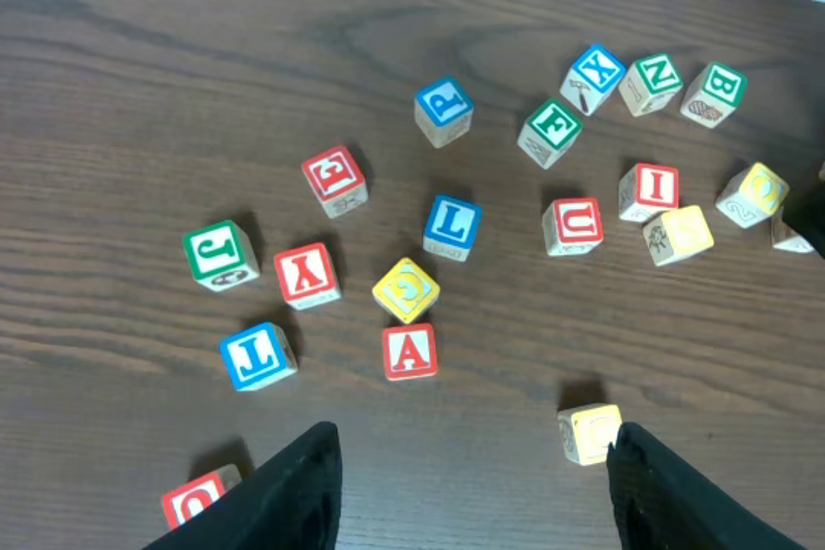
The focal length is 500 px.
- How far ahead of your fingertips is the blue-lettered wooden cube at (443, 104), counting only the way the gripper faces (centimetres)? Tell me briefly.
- About 27.4 cm.
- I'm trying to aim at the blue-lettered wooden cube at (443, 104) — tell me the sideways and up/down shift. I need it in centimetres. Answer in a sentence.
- Jog 1.9 cm to the left and 2.9 cm up.
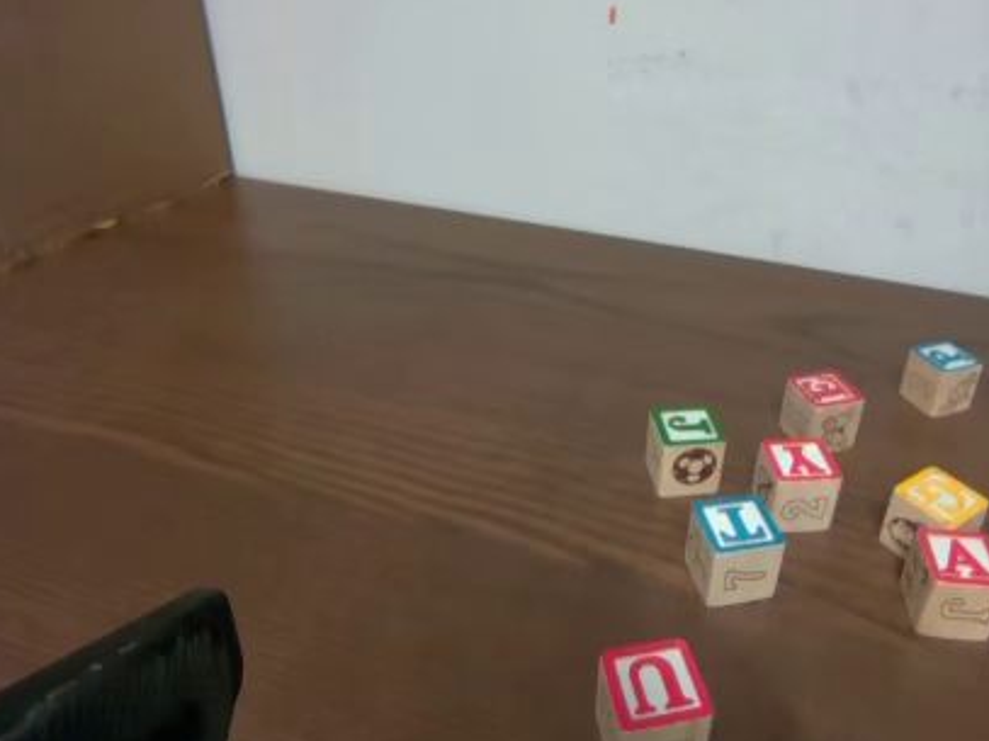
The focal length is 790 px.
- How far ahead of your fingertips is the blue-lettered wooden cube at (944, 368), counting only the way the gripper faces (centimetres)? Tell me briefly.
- About 31.2 cm.
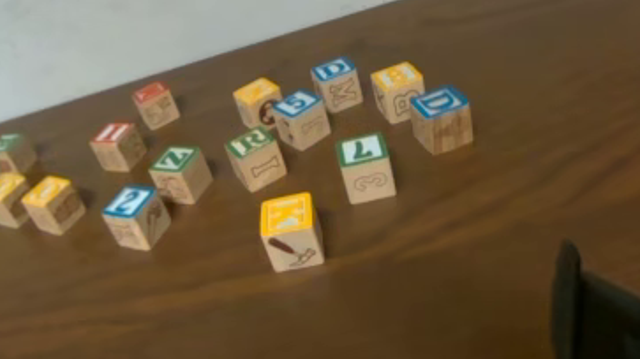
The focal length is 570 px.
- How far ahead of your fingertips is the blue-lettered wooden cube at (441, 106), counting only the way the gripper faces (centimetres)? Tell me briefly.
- About 27.3 cm.
